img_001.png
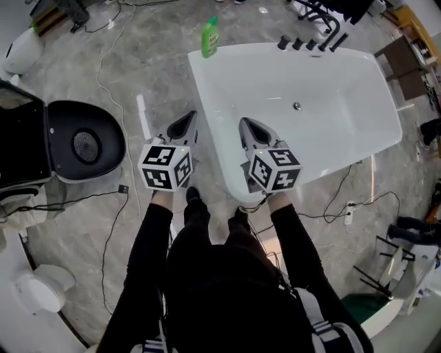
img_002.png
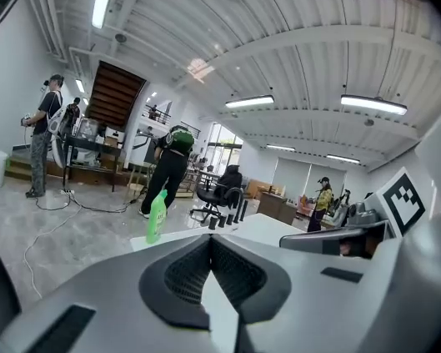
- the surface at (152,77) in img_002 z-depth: 2.16 metres
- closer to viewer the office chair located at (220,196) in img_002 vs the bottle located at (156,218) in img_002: The bottle
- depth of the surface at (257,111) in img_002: 3.20 metres
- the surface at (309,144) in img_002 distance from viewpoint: 3.96 metres
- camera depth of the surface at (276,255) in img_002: 0.07 metres
